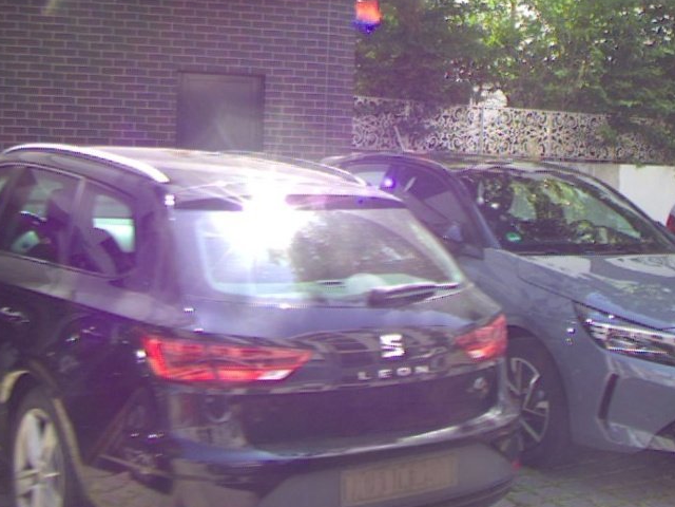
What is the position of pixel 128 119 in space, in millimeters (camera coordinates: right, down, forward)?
(-2286, -1398, 11161)

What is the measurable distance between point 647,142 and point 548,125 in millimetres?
1730

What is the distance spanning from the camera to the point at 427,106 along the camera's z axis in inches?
499

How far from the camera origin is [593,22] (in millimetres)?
14851

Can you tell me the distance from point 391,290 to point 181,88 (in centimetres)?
844

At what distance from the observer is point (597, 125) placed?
14.0m

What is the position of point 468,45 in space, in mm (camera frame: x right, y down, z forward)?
(1636, -2509, 12950)

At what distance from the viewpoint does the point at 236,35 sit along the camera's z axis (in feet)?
37.2

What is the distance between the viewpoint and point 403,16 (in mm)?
12366

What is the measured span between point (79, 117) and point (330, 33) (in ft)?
9.59

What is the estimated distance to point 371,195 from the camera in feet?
13.1

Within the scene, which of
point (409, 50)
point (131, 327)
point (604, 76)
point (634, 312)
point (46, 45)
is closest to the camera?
point (131, 327)

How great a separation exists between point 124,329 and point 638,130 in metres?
12.7

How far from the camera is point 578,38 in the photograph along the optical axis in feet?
46.8

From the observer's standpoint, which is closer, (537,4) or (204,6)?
(204,6)

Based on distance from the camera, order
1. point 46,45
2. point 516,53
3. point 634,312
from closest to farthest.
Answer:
1. point 634,312
2. point 46,45
3. point 516,53

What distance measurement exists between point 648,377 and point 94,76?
7833mm

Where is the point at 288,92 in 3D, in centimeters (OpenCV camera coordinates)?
(-56, -173, 1152)

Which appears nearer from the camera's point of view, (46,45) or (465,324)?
(465,324)

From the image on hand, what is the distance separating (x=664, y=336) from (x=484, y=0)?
1248cm

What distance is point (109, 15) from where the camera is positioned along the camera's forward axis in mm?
10991

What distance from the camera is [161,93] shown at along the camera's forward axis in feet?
36.7
